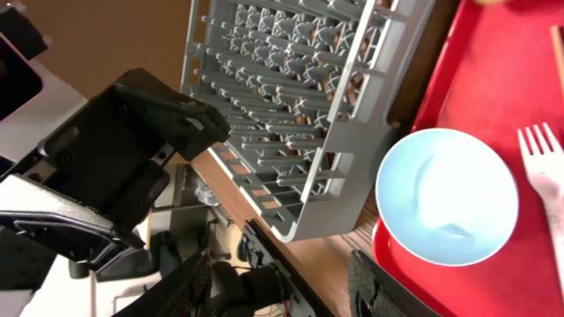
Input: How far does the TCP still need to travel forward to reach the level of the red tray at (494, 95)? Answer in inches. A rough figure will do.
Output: 7 inches.
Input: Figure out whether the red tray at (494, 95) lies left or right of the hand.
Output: Looks like right.
